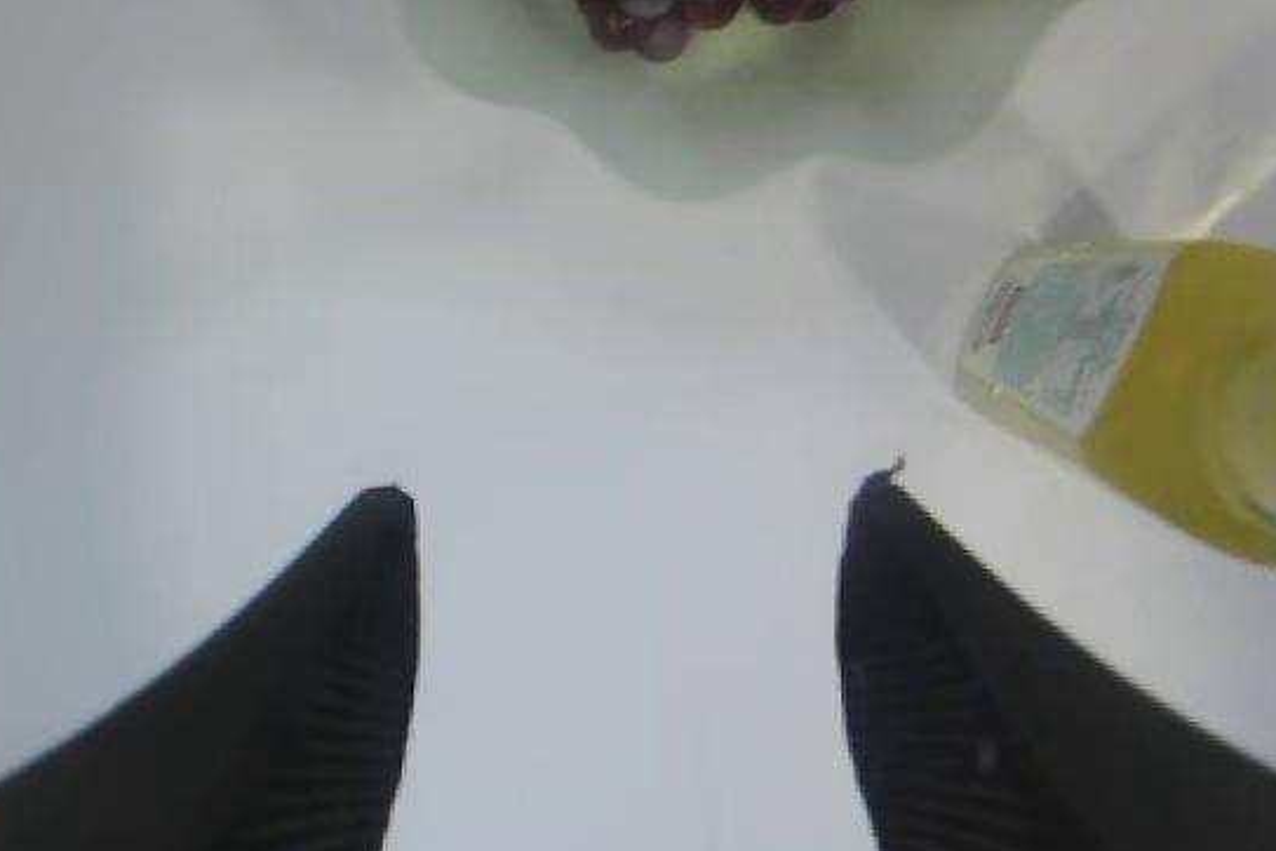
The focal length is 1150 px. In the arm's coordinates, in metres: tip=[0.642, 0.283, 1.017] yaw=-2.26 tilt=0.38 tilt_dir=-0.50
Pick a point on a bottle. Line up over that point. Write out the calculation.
Bottle: pixel (1187, 370)
Where the gripper would land: (673, 361)
Error right in the image ≈ 0.099 m
Error up in the image ≈ 0.013 m
Image right, in the arm's axes = (cos(yaw), sin(yaw)) = (cos(-2.26), sin(-2.26)) = (-0.636, -0.772)
Image up, in the arm's axes = (-sin(yaw), cos(yaw)) = (0.772, -0.636)
Move = error right * image right + error up * image up = 0.099 * (-0.636, -0.772) + 0.013 * (0.772, -0.636) = (-0.053, -0.085) m
Target = tip + move = (0.642, 0.283) + (-0.053, -0.085) = (0.589, 0.198) m
Length of the move = sqrt((-0.053)^2 + (-0.085)^2) = 0.100 m
Lined up already (within 0.02 m)? 0.100 >= 0.02, so no
